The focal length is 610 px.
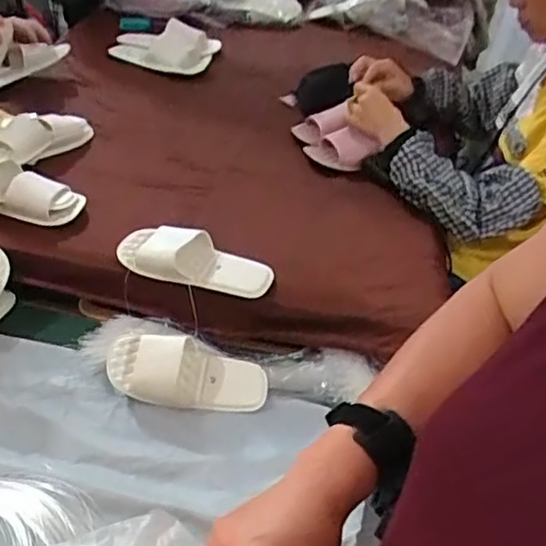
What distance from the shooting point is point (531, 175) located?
1107mm

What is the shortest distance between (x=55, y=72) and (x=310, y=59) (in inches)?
26.46

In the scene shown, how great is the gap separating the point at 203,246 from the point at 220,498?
0.39 m

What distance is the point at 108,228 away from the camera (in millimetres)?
1010

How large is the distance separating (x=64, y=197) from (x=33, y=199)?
53mm

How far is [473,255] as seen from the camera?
4.442ft

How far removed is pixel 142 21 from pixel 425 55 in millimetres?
779

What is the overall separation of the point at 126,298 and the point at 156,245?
94mm

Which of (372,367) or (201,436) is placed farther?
(372,367)

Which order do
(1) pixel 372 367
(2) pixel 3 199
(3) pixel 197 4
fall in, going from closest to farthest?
1. (1) pixel 372 367
2. (2) pixel 3 199
3. (3) pixel 197 4

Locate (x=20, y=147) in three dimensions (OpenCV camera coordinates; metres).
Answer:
(-0.472, -0.232, 1.128)

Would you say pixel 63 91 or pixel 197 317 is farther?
pixel 63 91

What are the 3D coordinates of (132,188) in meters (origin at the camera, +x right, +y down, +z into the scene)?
(-0.253, -0.147, 1.096)

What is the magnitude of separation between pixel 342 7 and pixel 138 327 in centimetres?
135.9

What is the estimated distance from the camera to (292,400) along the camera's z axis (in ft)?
2.83

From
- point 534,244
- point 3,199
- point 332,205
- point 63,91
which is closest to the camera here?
point 534,244

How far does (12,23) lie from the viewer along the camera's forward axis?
4.247ft

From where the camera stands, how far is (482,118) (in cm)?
143.3

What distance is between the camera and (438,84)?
1394mm

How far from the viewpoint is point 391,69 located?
1.33m

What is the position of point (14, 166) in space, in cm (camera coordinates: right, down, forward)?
(-45.9, -18.7, 106.5)

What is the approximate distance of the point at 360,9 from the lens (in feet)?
6.25

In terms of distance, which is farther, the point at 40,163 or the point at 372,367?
the point at 40,163
